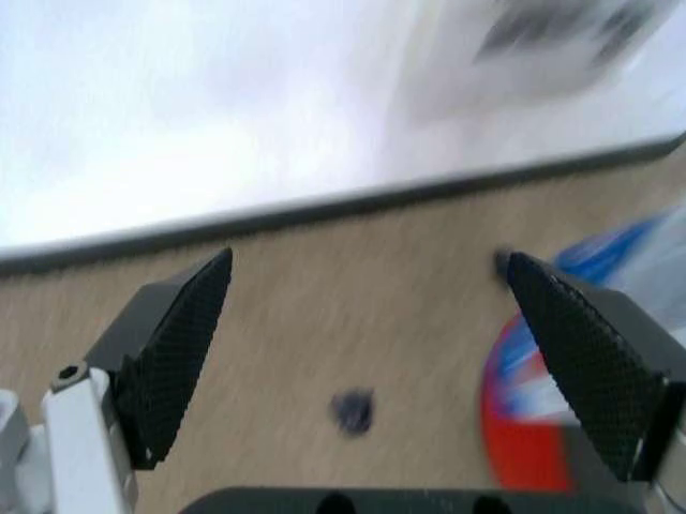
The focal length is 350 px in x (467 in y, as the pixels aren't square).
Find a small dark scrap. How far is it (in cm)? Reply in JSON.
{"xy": [354, 406], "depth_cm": 50.0}
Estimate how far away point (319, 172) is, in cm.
48.0
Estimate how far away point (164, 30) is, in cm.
28.1
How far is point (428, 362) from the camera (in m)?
0.536
